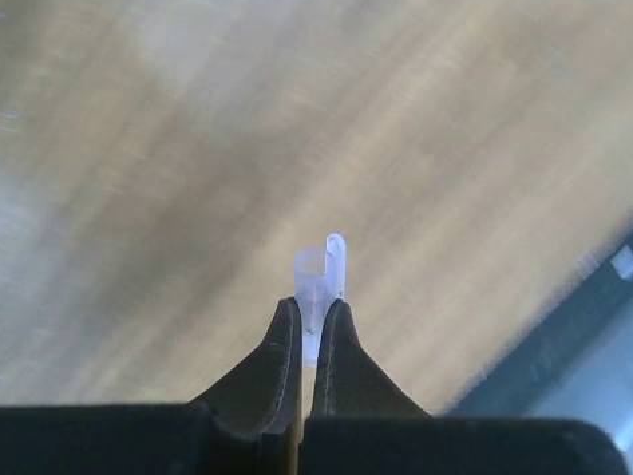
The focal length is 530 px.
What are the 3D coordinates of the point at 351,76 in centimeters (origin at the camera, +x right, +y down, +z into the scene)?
(1.0, -4.8, 15.7)

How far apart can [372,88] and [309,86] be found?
23 mm

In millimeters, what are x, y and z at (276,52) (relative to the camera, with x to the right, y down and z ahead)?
(-11, -49, 141)

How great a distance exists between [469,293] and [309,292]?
0.499 ft

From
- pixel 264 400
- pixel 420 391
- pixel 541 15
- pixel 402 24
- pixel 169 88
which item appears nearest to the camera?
pixel 264 400

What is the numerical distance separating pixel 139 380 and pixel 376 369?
122mm

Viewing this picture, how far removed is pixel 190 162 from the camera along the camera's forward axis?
14.8 cm

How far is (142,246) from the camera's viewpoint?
0.513 ft

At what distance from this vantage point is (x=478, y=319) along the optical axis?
0.286m

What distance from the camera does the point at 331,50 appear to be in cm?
14.9

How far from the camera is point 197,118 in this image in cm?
14.1

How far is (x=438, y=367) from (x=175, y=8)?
23.8 centimetres

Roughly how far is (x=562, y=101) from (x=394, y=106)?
88 mm

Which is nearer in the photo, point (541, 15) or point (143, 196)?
point (143, 196)

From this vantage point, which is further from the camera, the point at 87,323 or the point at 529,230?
the point at 529,230

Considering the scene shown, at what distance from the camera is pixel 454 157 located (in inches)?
7.85

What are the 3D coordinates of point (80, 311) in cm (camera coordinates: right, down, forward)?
(-7.0, 2.2, 15.9)

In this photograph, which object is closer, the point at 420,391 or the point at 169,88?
the point at 169,88

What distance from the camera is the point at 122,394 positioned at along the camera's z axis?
0.187 meters

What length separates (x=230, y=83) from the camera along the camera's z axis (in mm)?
141

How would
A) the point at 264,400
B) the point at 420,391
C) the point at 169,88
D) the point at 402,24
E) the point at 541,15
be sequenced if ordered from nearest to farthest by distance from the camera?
the point at 264,400 → the point at 169,88 → the point at 402,24 → the point at 541,15 → the point at 420,391

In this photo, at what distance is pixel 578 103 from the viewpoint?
0.219 meters

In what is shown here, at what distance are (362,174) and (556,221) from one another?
5.46 inches
